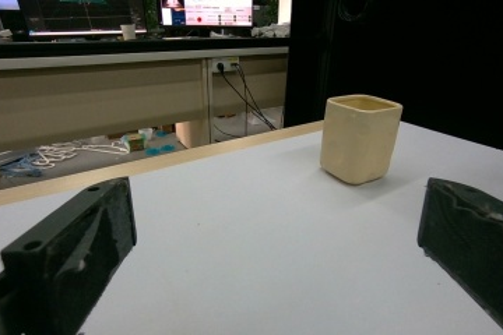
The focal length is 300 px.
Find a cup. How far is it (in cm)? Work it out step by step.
Pixel: (362, 116)
Opposite edges: (323, 134), (394, 144)
Span in the image = sqrt((394 - 323)^2 + (144 - 134)^2) = 72 px
Physical span ≈ 9.6 cm
Distance from the camera = focal length * physical span / span in the image = 300 * 9.6 / 72 = 40.0 cm
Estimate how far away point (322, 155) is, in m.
0.455
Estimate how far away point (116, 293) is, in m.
0.255
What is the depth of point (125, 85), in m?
1.494
